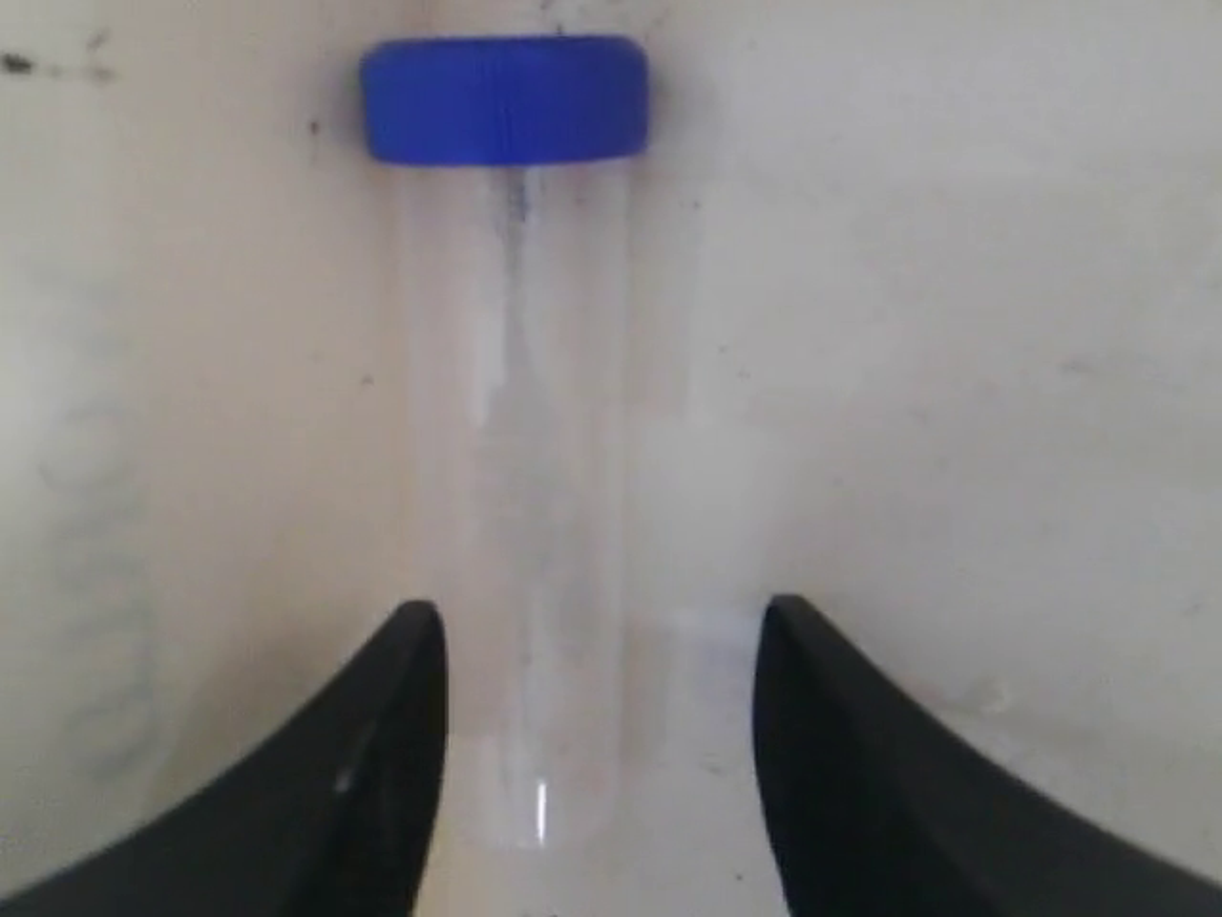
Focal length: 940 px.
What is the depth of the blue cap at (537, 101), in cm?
11.3
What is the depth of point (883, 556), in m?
0.13
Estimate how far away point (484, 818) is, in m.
0.15
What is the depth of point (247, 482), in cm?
10.9
